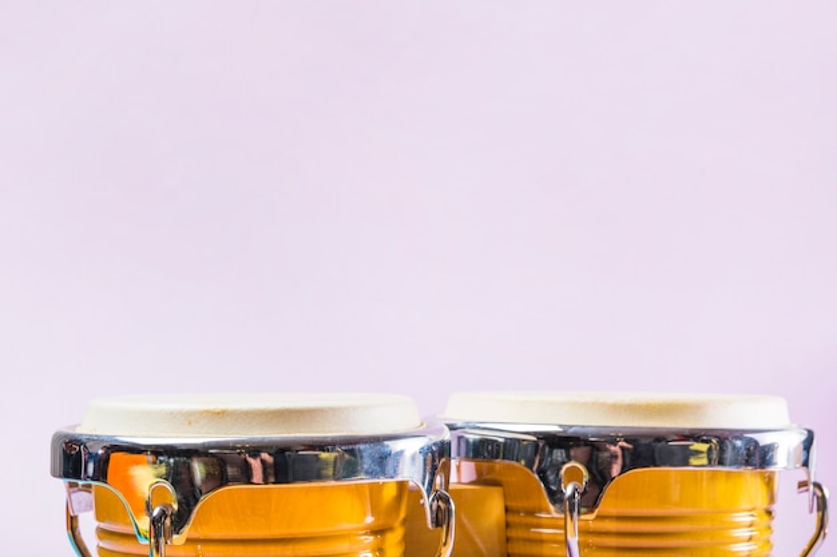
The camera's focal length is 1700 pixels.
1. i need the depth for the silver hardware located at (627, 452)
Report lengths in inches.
about 37.8 in
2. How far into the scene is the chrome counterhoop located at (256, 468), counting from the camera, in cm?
about 83.7 cm
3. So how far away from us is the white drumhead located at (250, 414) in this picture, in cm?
about 85.2 cm
